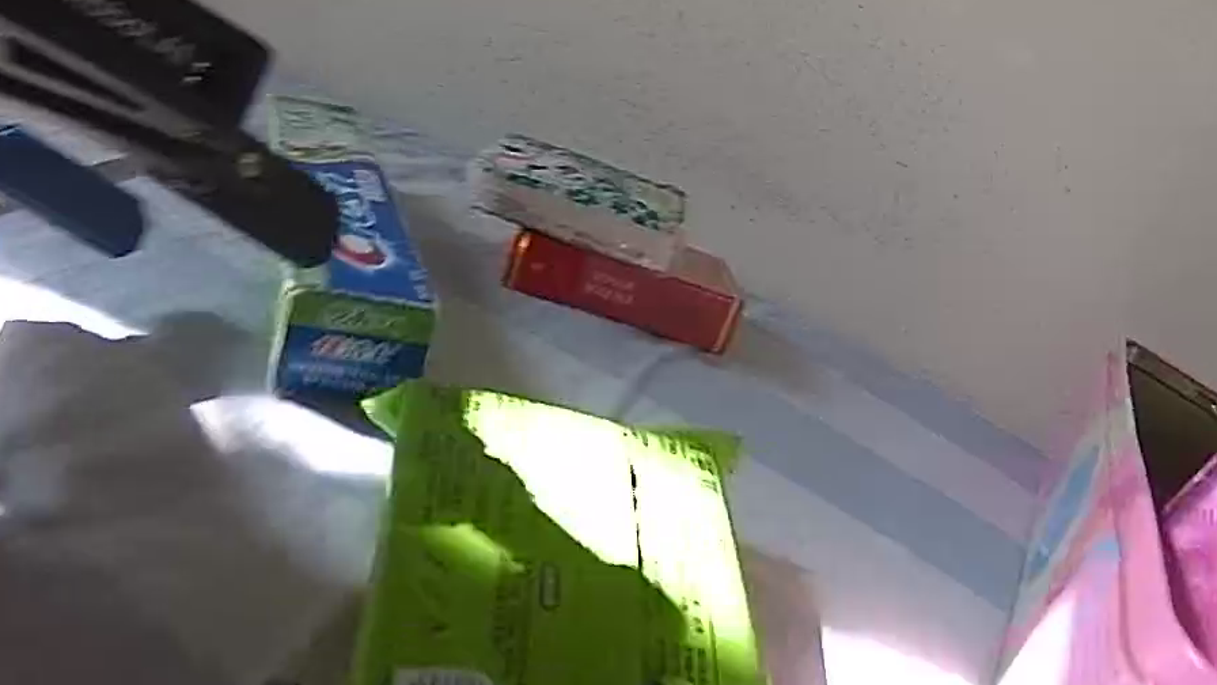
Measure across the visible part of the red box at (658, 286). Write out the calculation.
Physical size ≈ 8.3 cm
Opposite edges: (513, 240), (739, 312)
Size in the image = √((739 - 513)² + (312 - 240)²) = 237 px
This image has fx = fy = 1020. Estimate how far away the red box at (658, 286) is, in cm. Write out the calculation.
Distance = focal length · physical size / size in the image = 1020 · 8.3 / 237 = 35.7 cm
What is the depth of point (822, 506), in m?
0.292
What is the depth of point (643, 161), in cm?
48.4
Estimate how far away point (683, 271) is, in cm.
34.9
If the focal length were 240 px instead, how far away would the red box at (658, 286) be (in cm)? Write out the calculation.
Distance = focal length · physical size / size in the image = 240 · 8.3 / 237 = 8.4 cm
